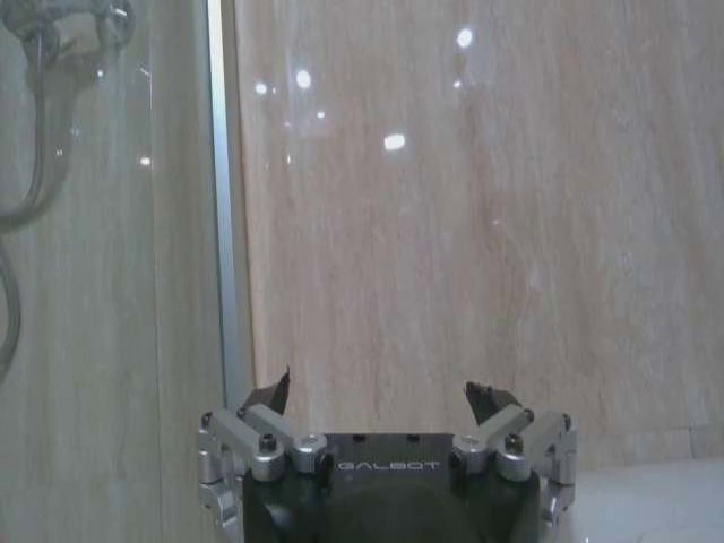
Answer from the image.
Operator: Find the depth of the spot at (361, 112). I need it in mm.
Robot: Estimated at 564 mm.
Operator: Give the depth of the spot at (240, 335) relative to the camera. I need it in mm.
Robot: Looks like 477 mm.
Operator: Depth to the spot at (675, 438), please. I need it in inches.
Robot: Approximately 17.3 in.
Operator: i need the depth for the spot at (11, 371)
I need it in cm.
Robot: About 55.9 cm from the camera.
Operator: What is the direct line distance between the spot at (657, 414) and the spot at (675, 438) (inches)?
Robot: Approximately 1.0 in.
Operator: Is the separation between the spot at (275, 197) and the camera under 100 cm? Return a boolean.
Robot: True
